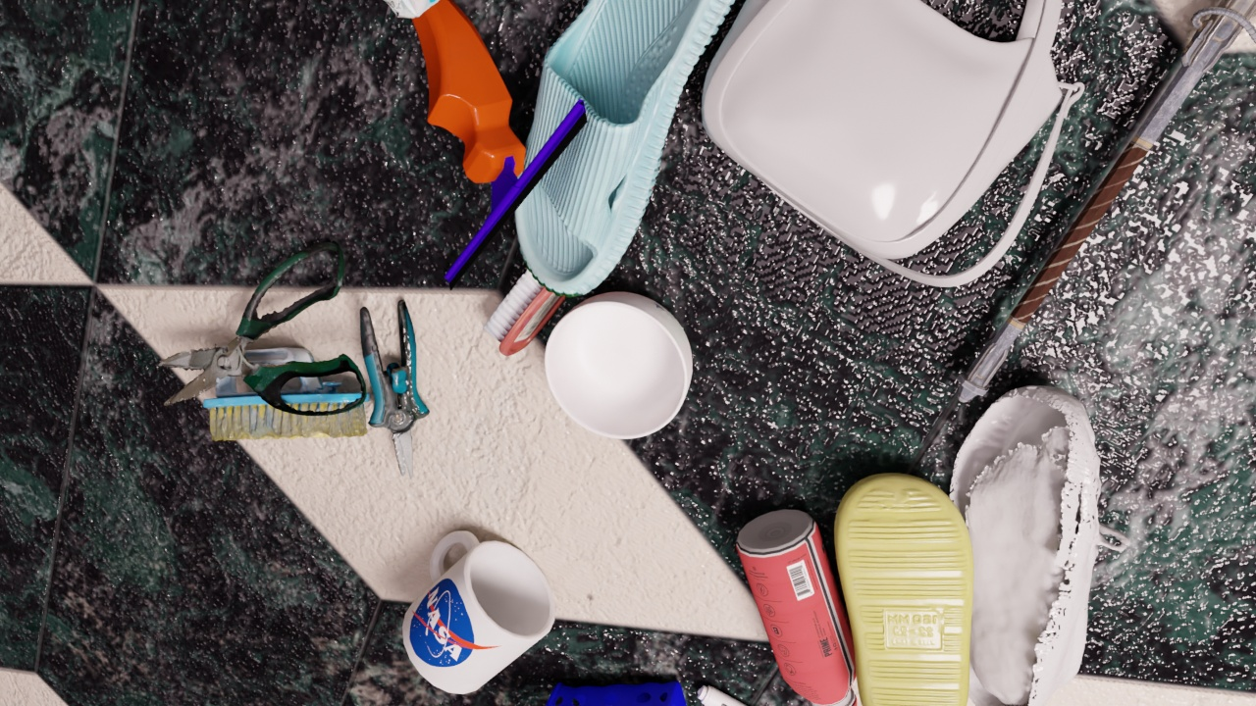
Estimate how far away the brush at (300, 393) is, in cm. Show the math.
Edge pixels: (202, 403), (366, 398)
True span parallel to the image plane ≈ 13.4 cm
Span in the image = √((366 − 202)² + (403 − 398)²) = 164 px
Focal length ≈ 900 px
Depth = focal length × true span ÷ span in the image = 900 × 13.4 ÷ 164 = 73.5 cm
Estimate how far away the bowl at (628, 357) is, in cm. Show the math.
Edge pixels: (544, 363), (693, 364)
True span parallel to the image plane ≈ 10.8 cm
Span in the image = √((693 − 544)² + (364 − 363)²) = 149 px
Depth = focal length × true span ÷ span in the image = 900 × 10.8 ÷ 149 = 65.2 cm
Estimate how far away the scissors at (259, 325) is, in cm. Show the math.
Edge pixels: (160, 364), (354, 366)
True span parallel to the image plane ≈ 15.3 cm
Span in the image = √((354 − 160)² + (366 − 364)²) = 194 px
Depth = focal length × true span ÷ span in the image = 900 × 15.3 ÷ 194 = 71.0 cm
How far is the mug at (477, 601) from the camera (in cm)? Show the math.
Edge pixels: (408, 657), (531, 558)
True span parallel to the image plane ≈ 13.2 cm
Span in the image = √((531 − 408)² + (657 − 558)²) = 158 px
Depth = focal length × true span ÷ span in the image = 900 × 13.2 ÷ 158 = 75.2 cm
